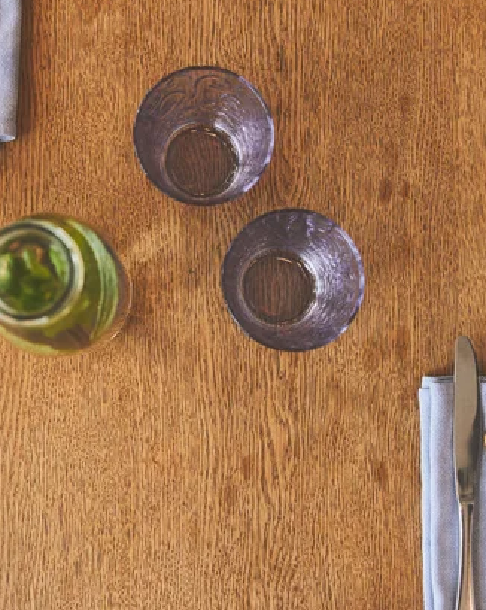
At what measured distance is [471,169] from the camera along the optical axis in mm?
794

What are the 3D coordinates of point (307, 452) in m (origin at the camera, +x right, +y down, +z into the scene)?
(0.06, 0.13, 0.78)

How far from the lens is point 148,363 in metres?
0.78

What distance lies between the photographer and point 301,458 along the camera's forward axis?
78 cm

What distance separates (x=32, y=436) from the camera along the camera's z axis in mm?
772

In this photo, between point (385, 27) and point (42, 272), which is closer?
point (42, 272)

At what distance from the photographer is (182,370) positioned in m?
0.78

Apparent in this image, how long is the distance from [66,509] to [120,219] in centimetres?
27

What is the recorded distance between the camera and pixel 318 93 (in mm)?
791

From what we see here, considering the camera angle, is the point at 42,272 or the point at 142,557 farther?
the point at 142,557

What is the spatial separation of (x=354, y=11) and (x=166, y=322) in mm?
344

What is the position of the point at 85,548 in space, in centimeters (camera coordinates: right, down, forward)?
(-14, 22, 77)

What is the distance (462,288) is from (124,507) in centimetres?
37

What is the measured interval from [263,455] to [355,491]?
0.09 meters

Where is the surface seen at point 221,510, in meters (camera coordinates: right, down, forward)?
(-0.02, 0.19, 0.78)

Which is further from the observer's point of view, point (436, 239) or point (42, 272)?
point (436, 239)

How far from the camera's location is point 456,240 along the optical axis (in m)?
0.79

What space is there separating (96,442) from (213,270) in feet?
0.62

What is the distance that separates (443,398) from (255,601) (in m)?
0.25

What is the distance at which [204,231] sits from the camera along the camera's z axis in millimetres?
778

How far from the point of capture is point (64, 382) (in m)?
0.77
